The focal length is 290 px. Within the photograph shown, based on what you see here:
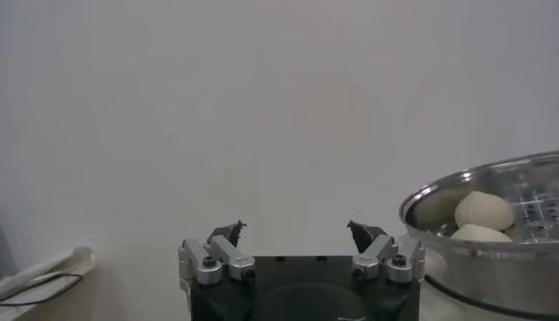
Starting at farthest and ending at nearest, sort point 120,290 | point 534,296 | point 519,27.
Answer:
point 120,290 → point 519,27 → point 534,296

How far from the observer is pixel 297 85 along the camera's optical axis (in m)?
0.64

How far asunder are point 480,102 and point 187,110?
2.161 feet

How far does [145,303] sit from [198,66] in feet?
1.93

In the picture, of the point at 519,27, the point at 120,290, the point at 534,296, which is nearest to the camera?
the point at 534,296

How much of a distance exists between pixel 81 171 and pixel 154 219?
201mm

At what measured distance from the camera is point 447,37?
0.62m

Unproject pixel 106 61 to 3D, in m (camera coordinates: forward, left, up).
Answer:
(0.636, 0.391, 0.224)

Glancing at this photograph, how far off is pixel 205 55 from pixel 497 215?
614mm

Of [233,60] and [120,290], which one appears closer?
[233,60]

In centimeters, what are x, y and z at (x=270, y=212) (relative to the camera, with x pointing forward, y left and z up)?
(67.0, 2.5, -11.8)

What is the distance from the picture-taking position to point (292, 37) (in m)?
0.63

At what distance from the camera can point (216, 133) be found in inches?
25.58

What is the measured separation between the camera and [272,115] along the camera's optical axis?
0.64 m

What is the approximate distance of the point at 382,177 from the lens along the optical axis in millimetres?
656

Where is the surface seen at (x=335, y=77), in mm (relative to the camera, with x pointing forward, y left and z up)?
(634, -121, 187)

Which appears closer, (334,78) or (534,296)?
(534,296)

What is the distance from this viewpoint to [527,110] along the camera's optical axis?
64.0 cm

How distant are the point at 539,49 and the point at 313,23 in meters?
0.50

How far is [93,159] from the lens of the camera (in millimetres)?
660

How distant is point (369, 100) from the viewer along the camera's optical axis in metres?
0.64

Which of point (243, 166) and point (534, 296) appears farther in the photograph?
point (243, 166)

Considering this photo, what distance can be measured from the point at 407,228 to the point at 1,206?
2.902ft
